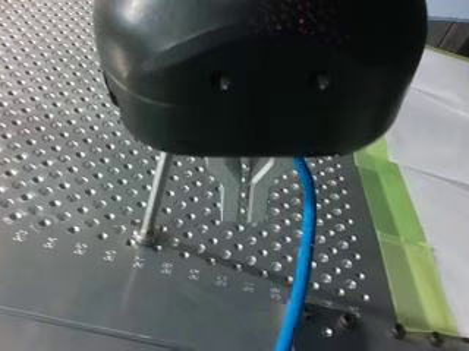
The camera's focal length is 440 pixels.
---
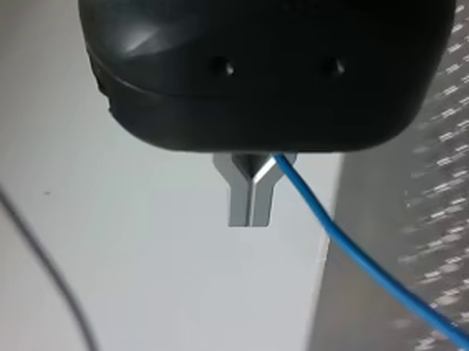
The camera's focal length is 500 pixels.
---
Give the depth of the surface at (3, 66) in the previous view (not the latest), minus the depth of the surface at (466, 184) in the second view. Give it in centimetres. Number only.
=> 10.8
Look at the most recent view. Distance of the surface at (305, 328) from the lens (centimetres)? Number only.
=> 30.1
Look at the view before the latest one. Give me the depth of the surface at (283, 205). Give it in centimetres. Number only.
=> 39.4
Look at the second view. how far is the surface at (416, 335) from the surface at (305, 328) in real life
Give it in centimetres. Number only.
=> 6.1
